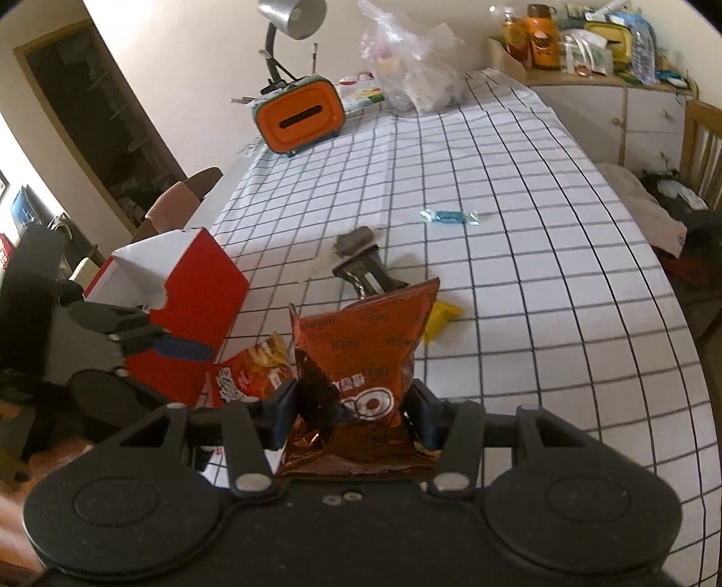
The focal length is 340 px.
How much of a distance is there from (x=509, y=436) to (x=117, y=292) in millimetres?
605

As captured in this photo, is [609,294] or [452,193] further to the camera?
[452,193]

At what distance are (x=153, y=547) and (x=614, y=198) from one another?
0.483 m

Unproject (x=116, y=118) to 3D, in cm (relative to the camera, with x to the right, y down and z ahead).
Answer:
(-222.6, -177.7, 216.1)

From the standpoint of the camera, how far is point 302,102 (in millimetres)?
600

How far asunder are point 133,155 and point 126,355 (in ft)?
11.180

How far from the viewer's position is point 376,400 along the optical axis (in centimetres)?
11.2

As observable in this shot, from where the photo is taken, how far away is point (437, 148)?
505mm

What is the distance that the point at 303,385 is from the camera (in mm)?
124

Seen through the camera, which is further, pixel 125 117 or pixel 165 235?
pixel 125 117

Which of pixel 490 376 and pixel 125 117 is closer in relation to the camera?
pixel 490 376

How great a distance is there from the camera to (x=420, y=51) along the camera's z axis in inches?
16.44

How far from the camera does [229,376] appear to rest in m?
0.307

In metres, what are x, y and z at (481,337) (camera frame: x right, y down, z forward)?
(0.109, 0.025, 0.275)

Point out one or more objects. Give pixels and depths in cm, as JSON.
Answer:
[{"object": "orange-brown snack bag", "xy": [361, 348], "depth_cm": 12.3}, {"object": "table", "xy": [542, 271], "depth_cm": 29.3}]

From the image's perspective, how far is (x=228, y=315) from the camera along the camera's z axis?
15.37 inches

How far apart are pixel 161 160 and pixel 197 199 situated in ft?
7.959

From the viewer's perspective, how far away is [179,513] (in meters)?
0.044
